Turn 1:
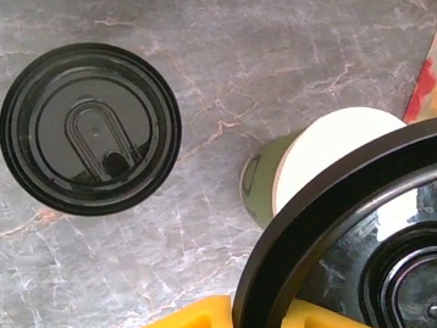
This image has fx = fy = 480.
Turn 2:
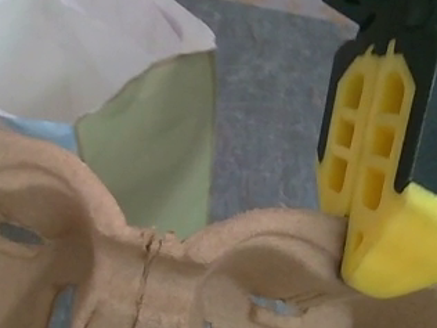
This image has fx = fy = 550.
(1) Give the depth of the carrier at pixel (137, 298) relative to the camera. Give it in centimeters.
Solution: roughly 13.9 cm
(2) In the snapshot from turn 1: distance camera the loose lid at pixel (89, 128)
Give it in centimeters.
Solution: roughly 26.6 cm
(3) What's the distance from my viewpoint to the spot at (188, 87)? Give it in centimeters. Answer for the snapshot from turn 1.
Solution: roughly 32.1 cm
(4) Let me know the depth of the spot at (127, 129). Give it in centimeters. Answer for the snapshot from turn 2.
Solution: roughly 32.1 cm
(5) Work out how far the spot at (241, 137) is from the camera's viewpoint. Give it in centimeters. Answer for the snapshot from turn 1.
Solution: roughly 33.0 cm
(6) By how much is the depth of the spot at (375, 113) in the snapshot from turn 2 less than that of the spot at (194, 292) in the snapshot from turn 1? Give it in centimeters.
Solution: 17.0 cm
